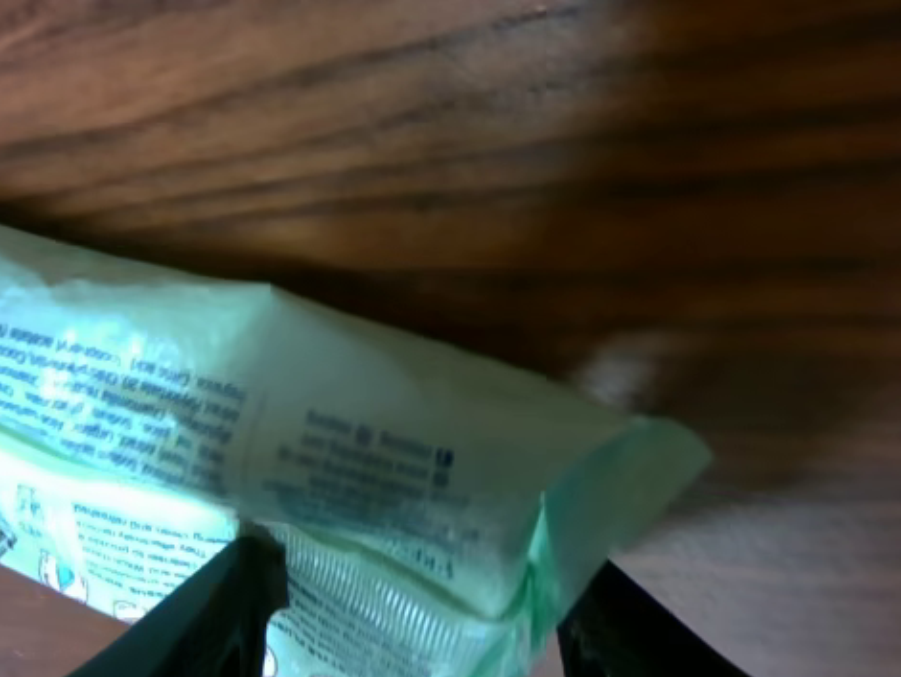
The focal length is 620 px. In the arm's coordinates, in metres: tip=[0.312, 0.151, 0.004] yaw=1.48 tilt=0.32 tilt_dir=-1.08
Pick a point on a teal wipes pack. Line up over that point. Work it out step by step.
Teal wipes pack: pixel (127, 401)
Spot straight below the gripper: (416, 571)
Offset right in the image ≈ -0.040 m
Offset up in the image ≈ 0.028 m
Image right, in the arm's axes = (cos(yaw), sin(yaw)) = (cos(1.48), sin(1.48)) = (0.091, 0.996)
Image up, in the arm's axes = (-sin(yaw), cos(yaw)) = (-0.996, 0.091)
Move = offset right × image right + offset up × image up = -0.040 × (0.091, 0.996) + 0.028 × (-0.996, 0.091) = (-0.032, -0.037) m
Target = tip + move = (0.312, 0.151) + (-0.032, -0.037) = (0.280, 0.114) m
Length of the move = √((-0.032)² + (-0.037)²) = 0.049 m
Lined up before moving (within 0.02 m)? 0.049 ≥ 0.02, so no
